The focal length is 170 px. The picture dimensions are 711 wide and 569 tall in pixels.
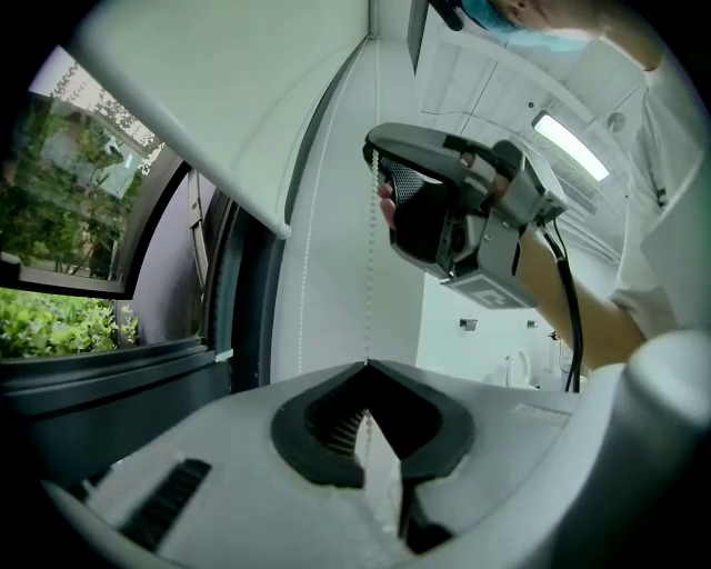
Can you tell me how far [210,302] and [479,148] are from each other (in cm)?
31.9

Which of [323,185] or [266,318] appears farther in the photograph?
[323,185]

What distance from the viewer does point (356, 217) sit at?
260 millimetres

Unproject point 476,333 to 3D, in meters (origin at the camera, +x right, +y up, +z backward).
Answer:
(1.361, -0.596, -1.670)

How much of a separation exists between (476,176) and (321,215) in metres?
0.23

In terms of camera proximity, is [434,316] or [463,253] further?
[434,316]

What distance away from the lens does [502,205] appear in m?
0.08

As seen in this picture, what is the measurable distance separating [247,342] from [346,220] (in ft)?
0.79

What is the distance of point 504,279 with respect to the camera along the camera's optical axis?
0.08m

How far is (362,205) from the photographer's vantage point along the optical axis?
0.859 ft

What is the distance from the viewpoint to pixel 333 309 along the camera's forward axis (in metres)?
0.25

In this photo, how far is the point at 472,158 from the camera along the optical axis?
9.1cm

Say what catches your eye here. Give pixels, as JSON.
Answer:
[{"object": "dark-framed window", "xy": [228, 288]}, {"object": "roller blind", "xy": [221, 99]}, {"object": "black cable", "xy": [572, 308]}, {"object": "bead chain", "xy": [369, 281]}]

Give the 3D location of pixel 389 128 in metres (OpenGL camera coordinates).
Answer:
(0.025, 0.127, -0.108)

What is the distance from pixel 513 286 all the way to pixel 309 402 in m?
0.13

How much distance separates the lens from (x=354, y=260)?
9.93 inches

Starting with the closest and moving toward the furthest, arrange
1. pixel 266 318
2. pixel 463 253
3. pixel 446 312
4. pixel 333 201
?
pixel 463 253
pixel 266 318
pixel 333 201
pixel 446 312

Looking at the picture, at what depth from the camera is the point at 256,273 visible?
0.723ft
